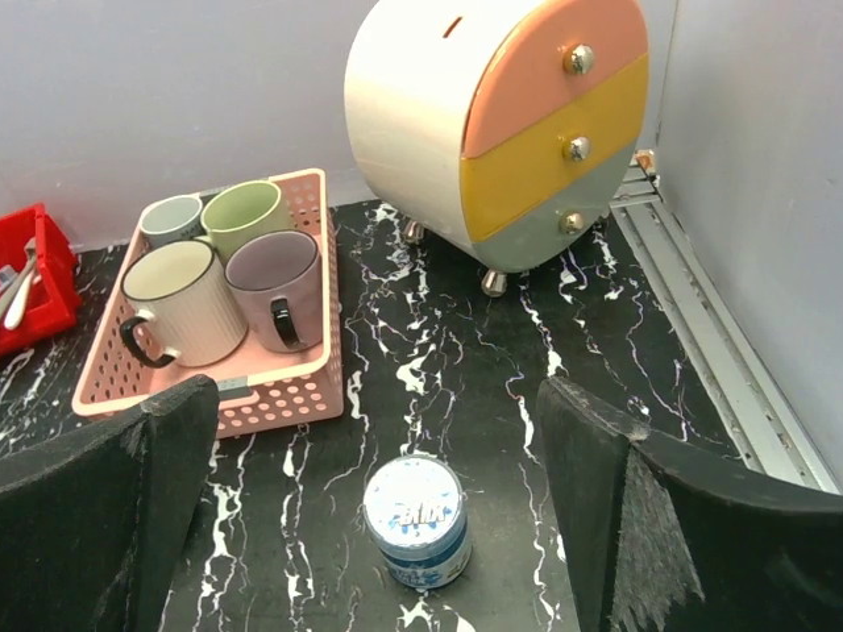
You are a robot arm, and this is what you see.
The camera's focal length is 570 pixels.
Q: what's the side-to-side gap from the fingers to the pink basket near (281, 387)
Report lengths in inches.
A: Left: 3 in.
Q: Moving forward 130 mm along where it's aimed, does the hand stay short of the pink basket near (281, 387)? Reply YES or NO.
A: YES.
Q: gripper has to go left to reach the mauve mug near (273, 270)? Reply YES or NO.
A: YES.
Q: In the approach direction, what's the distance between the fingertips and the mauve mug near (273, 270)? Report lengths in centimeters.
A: ~29 cm.
